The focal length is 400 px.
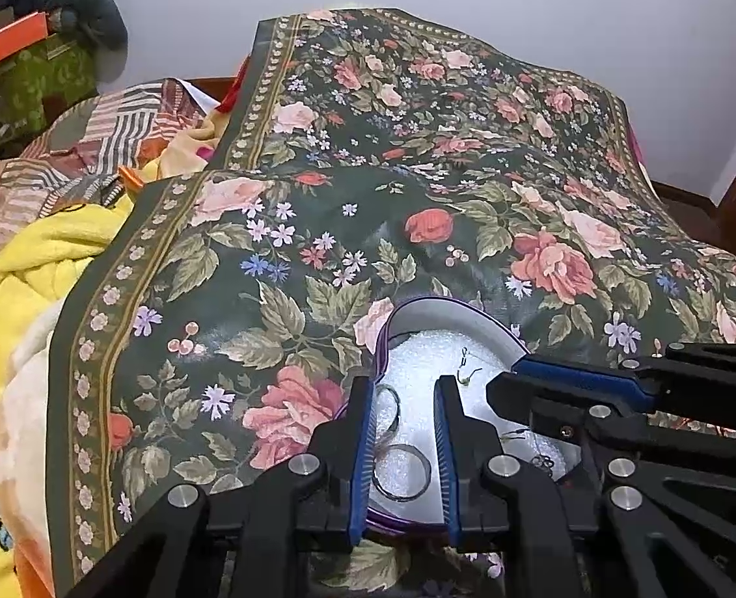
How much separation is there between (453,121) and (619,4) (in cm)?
128.0

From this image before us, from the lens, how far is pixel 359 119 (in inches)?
18.56

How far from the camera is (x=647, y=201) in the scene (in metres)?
0.562

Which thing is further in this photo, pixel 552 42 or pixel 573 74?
pixel 552 42

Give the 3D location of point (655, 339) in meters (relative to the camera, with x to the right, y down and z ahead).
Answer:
(0.172, 0.026, 0.195)

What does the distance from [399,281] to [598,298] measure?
114mm

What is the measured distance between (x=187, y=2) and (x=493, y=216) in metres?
1.441

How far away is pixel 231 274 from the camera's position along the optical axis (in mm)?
198

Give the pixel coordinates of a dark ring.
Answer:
[403,473]

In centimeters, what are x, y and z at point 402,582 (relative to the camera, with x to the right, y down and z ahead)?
(1.0, 10.3, 11.8)

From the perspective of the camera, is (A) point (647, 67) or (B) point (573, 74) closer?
(B) point (573, 74)

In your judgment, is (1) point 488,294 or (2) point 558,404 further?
(1) point 488,294

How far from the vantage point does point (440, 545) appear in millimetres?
130

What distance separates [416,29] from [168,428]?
29.09 inches

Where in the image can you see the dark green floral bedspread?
(473,163)

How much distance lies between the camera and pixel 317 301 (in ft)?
0.657

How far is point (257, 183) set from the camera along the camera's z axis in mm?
245

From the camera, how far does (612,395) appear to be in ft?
0.348

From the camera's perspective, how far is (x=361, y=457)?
0.271 ft
